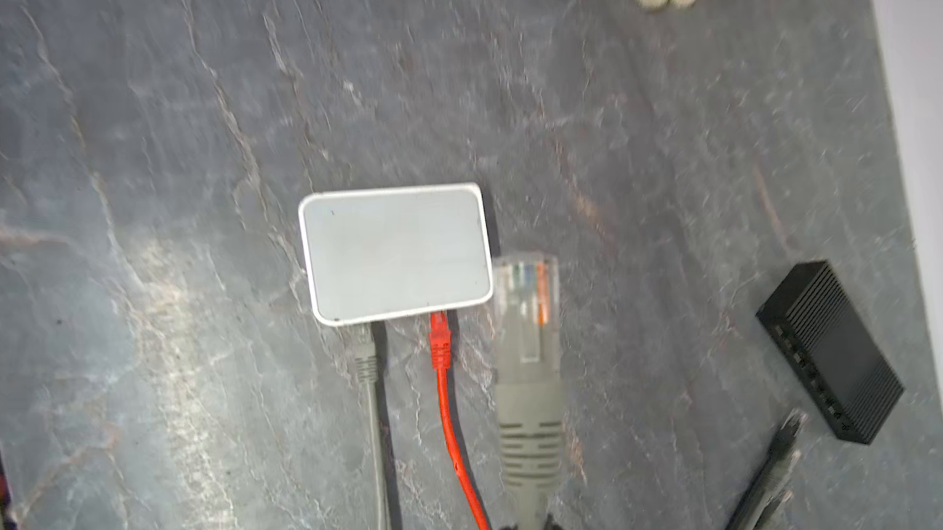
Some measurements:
Operator: how far the white switch near [396, 252] from the black switch near [830, 353]
(1) 0.345 m
(2) 0.221 m
Robot: 1
Operator: What is the true length of the black switch near [830, 353], not its size in pixels?
(1) 0.146 m
(2) 0.067 m
Robot: 1
Operator: Edge to edge, how wide is the black switch near [830, 353]?
(1) 0.071 m
(2) 0.128 m
Robot: 1
